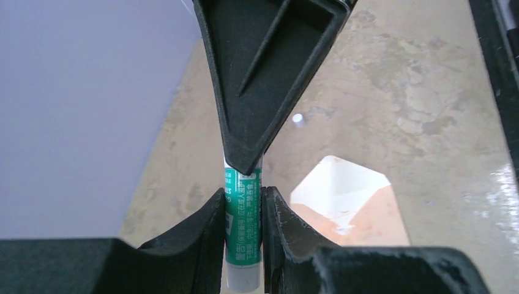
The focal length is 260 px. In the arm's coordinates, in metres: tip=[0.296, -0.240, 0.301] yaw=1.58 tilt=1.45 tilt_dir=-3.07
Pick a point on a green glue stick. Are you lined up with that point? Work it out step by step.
Green glue stick: at (243, 241)
Spot straight below the gripper: (249, 192)
Error right in the image ≈ 0.002 m
Error up in the image ≈ -0.029 m
Image right, in the arm's axes = (cos(yaw), sin(yaw)) = (cos(1.58), sin(1.58)) = (-0.009, 1.000)
Image up, in the arm's axes = (-sin(yaw), cos(yaw)) = (-1.000, -0.009)
Move = error right * image right + error up * image up = 0.002 * (-0.009, 1.000) + (-0.029) * (-1.000, -0.009) = (0.029, 0.002) m
Target = tip + move = (0.296, -0.240) + (0.029, 0.002) = (0.325, -0.238) m
Length of the move = sqrt(0.029^2 + 0.002^2) = 0.029 m
Lined up (within 0.02 m)? 0.029 >= 0.02, so no
